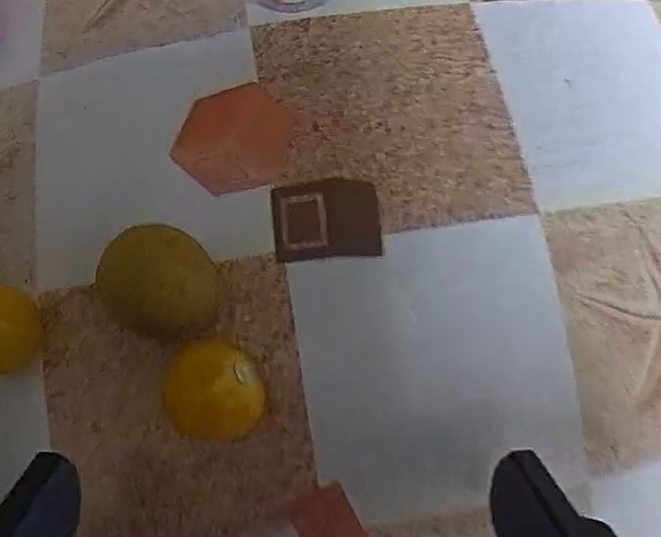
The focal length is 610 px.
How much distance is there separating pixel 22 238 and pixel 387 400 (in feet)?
0.34

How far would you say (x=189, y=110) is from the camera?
155 mm

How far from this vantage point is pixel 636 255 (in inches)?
5.60

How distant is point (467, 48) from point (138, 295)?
10.9 cm

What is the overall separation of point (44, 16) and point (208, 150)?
3.10 inches

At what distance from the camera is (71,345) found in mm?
139

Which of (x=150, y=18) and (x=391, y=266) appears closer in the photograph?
(x=391, y=266)

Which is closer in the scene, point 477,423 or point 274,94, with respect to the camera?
point 477,423

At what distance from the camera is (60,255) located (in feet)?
0.48

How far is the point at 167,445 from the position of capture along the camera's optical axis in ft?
0.44

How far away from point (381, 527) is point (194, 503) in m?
0.04

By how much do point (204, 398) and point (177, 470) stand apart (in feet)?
0.08

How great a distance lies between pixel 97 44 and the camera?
16.2 cm

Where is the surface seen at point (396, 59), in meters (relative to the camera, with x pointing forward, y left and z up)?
(0.158, -0.018, 0.057)

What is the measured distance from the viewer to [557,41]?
0.521 feet

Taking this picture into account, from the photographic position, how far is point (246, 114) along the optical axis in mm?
154

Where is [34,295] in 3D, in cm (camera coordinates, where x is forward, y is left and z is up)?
(14.3, 7.6, -0.6)

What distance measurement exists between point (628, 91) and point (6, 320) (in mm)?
175

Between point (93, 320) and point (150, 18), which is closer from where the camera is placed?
point (93, 320)

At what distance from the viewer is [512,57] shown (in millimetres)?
157

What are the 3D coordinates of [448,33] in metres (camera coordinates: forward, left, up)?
(0.160, -0.034, 0.066)
